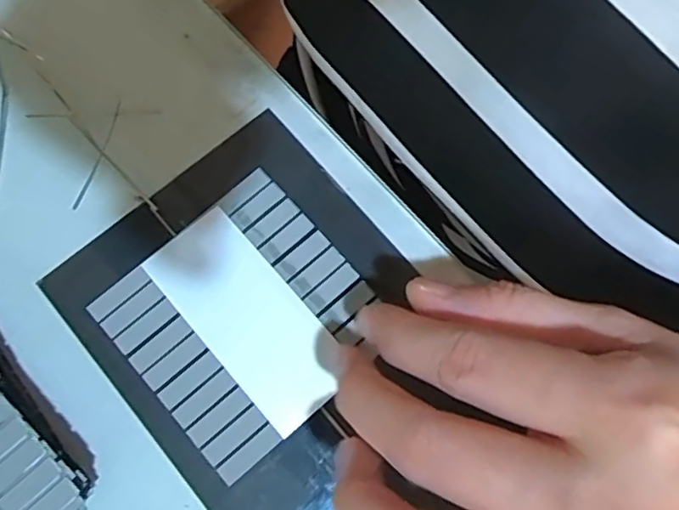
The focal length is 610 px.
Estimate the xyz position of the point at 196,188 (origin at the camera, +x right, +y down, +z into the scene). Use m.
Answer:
(-0.053, -0.025, 0.227)

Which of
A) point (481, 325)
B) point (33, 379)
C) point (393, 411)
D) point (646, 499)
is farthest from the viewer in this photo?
point (33, 379)

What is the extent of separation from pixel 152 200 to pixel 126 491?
0.335 ft

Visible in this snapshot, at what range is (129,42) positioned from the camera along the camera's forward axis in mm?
241

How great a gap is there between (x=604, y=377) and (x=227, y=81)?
0.17 meters

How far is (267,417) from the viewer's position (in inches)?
8.13

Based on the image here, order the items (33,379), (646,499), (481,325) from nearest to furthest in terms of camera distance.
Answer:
(646,499) → (481,325) → (33,379)

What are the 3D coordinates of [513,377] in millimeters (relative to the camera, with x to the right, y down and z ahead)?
(41, 29, 144)

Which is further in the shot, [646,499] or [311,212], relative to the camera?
[311,212]

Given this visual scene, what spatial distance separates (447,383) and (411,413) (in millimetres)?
13

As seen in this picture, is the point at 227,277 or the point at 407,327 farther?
the point at 227,277

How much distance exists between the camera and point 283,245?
221mm

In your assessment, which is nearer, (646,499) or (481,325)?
(646,499)

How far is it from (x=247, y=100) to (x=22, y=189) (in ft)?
0.29

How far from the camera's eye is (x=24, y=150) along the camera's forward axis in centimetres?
22.7

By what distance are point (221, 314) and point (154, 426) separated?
0.04m

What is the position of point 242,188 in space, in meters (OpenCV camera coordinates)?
(-0.036, -0.025, 0.226)

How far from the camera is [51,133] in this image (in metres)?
0.23

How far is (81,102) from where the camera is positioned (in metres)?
0.23

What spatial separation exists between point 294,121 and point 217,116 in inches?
1.18

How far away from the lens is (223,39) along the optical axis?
24.5 cm

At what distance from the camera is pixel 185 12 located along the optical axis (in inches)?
9.69

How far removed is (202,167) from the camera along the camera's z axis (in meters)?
0.23
